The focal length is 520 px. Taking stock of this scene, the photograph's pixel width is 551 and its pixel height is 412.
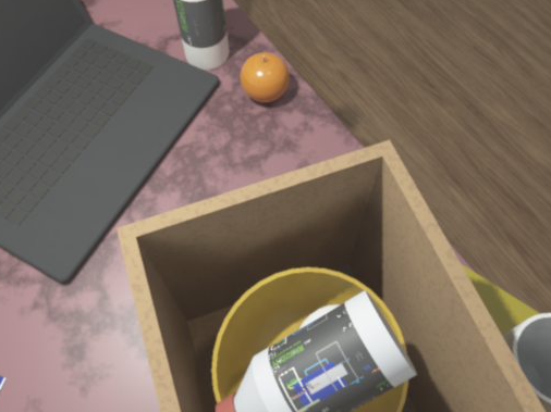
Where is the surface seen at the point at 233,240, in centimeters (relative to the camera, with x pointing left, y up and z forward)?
(3.2, -2.7, 40.5)

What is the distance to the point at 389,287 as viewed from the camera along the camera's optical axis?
1.488 feet

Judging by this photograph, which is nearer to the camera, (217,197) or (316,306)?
(217,197)

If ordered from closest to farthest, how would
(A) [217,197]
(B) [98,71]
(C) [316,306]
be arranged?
(A) [217,197] < (C) [316,306] < (B) [98,71]

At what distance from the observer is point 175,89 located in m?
0.665

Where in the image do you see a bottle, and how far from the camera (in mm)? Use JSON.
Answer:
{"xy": [316, 375], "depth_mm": 307}

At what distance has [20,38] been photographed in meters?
0.639

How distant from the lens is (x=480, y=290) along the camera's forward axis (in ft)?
1.814

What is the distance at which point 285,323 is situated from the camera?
427 millimetres

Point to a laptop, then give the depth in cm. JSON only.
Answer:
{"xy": [34, 99], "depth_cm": 65.9}

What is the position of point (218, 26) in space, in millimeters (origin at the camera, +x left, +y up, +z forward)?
(71, 223, 641)

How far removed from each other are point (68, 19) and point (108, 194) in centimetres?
26.7

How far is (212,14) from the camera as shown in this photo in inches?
24.35

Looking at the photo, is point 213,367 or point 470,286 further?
point 213,367

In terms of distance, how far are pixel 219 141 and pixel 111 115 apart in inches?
5.50

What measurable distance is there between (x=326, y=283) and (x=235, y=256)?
0.257ft

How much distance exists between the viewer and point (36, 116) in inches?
25.45

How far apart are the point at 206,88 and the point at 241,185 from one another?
14.5cm

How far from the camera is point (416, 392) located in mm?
478
